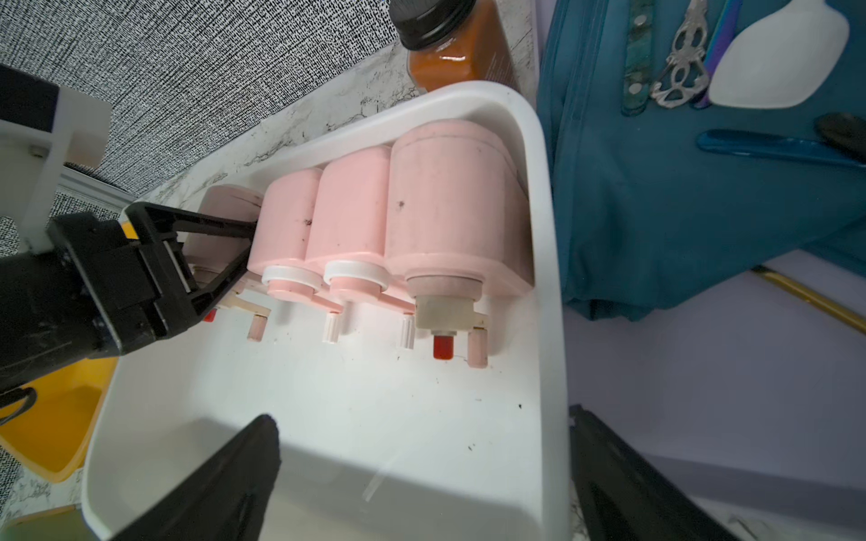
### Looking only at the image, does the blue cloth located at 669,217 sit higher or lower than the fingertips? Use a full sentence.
The blue cloth located at 669,217 is higher in the image.

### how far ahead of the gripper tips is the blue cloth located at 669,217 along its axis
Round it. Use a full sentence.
Along the tool axis, the blue cloth located at 669,217 sits beyond the tool tip by 0.06 m.

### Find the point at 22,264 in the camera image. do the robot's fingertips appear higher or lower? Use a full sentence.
In the camera image, the robot's fingertips appear lower than the point at 22,264.

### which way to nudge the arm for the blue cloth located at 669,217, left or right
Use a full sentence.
In this image, the blue cloth located at 669,217 sits on the gripper's right.

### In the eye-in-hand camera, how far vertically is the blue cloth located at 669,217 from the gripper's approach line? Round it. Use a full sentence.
To bring the jaws onto the blue cloth located at 669,217 vertically in the wrist view, the gripper should travel 0.05 m up.

